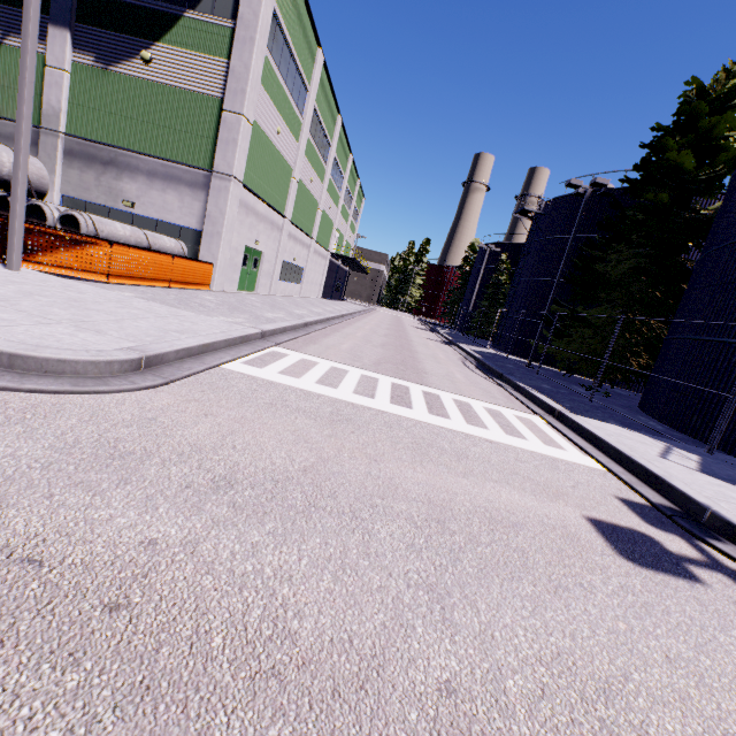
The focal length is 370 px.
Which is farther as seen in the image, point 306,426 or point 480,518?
point 306,426

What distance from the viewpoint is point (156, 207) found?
55.1 feet

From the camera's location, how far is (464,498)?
376cm

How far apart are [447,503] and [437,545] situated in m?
0.74

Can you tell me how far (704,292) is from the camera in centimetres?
1223

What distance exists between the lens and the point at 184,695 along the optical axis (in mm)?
1490

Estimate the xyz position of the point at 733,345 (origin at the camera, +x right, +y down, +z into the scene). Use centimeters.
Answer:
(1026, -63, 1034)

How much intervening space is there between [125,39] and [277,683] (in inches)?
908

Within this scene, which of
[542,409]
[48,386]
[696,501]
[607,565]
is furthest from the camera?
[542,409]

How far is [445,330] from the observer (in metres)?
46.7

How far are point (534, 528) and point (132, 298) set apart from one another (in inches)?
374

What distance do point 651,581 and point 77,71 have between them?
24702 mm

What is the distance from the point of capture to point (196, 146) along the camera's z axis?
16.2 m

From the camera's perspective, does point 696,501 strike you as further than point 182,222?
No

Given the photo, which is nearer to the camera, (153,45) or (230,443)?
(230,443)

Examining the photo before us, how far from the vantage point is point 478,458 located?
500 centimetres

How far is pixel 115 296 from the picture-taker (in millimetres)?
8508

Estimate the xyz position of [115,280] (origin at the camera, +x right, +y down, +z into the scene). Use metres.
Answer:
(-7.72, -2.69, 11.25)

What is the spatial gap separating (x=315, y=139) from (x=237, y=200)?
519 inches

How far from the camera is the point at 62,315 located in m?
5.66

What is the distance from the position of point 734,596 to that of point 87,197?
76.6ft

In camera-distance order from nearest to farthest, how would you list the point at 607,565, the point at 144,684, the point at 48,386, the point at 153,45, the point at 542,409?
the point at 144,684, the point at 607,565, the point at 48,386, the point at 542,409, the point at 153,45

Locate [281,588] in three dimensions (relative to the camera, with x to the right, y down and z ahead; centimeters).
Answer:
(-50, 127, 212)
